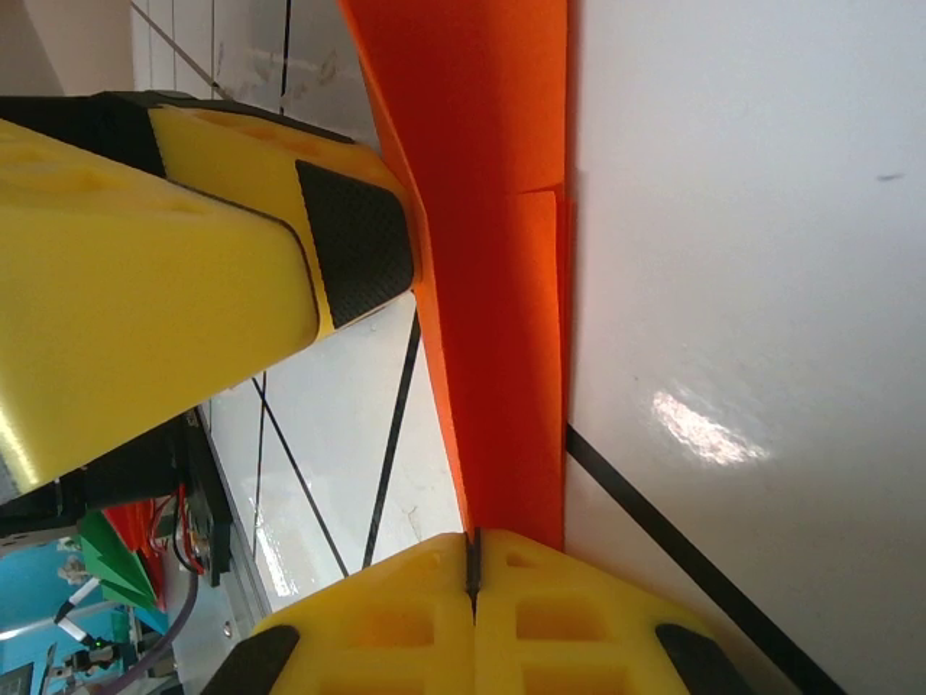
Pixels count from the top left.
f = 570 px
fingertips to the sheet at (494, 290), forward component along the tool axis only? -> About 1.5 cm.
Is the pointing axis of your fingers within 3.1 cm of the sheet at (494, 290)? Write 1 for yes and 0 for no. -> 0
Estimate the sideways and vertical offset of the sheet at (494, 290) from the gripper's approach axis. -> Right: 0.3 cm; up: 4.2 cm.
